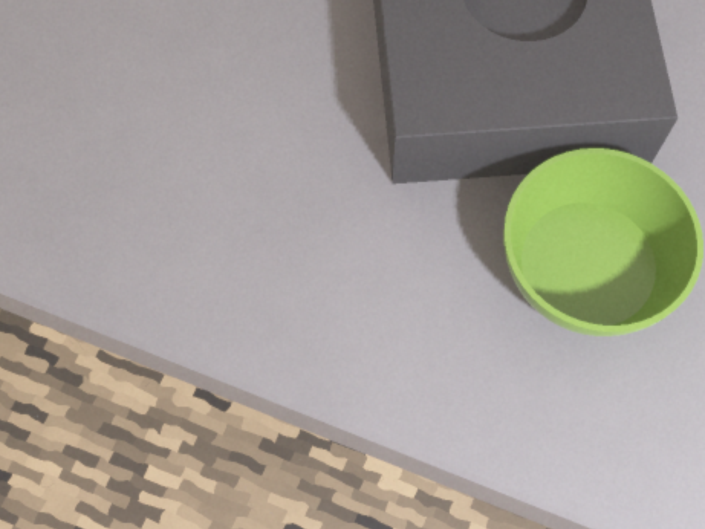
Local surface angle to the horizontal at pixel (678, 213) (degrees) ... 79
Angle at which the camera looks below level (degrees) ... 68
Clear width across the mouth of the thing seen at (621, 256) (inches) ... 2.4
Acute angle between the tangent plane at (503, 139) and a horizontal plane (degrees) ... 90
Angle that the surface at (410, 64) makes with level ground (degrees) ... 0
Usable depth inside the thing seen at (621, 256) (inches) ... 0.9
